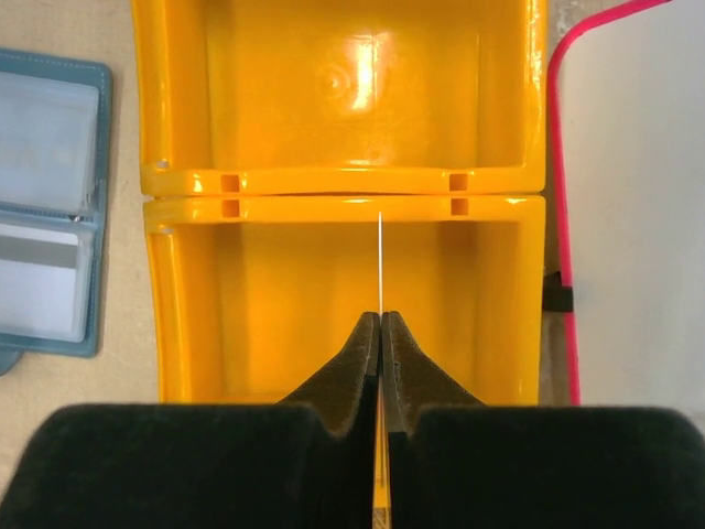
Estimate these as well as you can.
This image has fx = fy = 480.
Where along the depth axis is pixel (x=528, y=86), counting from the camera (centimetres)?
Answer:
~18 centimetres.
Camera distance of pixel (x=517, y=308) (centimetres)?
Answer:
~19 centimetres.
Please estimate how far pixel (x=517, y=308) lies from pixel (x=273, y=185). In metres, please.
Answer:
~0.11 metres.
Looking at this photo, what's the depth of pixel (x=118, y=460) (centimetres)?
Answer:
~3 centimetres.
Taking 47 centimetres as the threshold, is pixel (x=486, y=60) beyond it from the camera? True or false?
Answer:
False.
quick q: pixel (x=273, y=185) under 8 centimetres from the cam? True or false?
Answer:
False.
